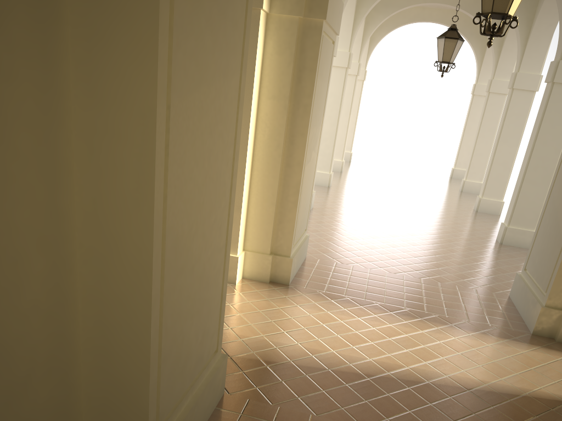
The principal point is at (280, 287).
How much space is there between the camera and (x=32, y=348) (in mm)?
2440

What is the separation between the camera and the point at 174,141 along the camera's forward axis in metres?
2.53

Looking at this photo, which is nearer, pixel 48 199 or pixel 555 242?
pixel 48 199

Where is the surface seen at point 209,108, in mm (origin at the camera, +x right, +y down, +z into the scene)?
(-432, -1087, 2919)

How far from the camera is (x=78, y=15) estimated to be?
7.23 feet

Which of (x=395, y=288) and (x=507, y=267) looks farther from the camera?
(x=507, y=267)

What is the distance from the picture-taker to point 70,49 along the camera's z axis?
2.27 meters

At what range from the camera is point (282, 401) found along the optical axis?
454cm

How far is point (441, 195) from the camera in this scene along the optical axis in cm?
1695

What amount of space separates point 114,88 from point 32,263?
0.93 meters

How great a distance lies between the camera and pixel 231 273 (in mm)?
6984

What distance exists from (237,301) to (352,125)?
58.3ft

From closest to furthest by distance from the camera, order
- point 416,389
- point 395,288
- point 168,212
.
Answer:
point 168,212 → point 416,389 → point 395,288

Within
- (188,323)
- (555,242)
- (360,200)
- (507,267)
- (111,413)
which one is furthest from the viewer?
(360,200)

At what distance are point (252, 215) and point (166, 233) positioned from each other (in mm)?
4383

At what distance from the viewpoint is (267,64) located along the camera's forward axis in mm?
6227

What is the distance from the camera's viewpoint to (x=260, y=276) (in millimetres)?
7242

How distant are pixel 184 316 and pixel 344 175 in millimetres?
16254

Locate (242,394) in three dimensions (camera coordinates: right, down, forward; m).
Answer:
(-0.37, 1.02, 4.56)

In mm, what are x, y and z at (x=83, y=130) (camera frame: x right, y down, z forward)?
(-983, -780, 2394)

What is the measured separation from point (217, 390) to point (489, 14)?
4056 mm

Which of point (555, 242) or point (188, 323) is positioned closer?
point (188, 323)

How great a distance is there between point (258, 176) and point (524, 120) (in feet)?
34.9
